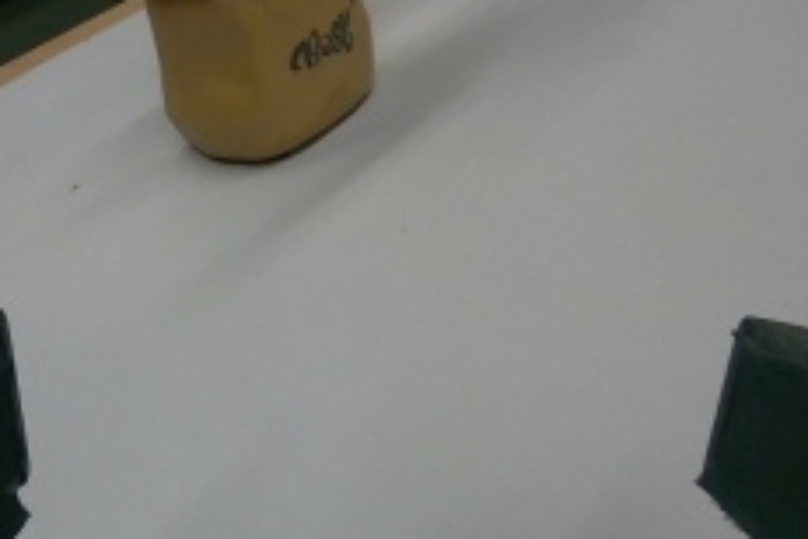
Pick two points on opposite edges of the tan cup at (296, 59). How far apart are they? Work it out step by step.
Physical size ≈ 8.0 cm
Edge pixels: (159, 59), (372, 59)
Size in pixels = 372 − 159 = 213 px
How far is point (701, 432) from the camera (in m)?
0.161
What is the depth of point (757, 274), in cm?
19.0
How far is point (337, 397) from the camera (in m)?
0.191
